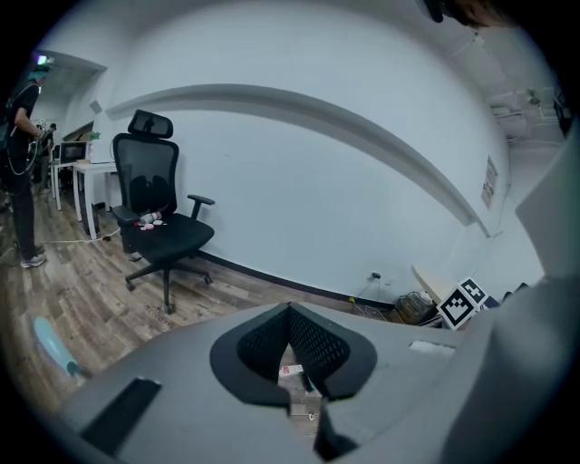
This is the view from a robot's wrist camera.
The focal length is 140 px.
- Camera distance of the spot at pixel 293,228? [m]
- 1.091 metres
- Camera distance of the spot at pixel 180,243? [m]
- 0.692 metres
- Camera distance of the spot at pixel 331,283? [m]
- 1.261 metres
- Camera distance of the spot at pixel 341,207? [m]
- 0.998 metres
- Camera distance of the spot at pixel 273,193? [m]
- 1.002 metres
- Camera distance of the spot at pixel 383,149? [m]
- 0.816 metres
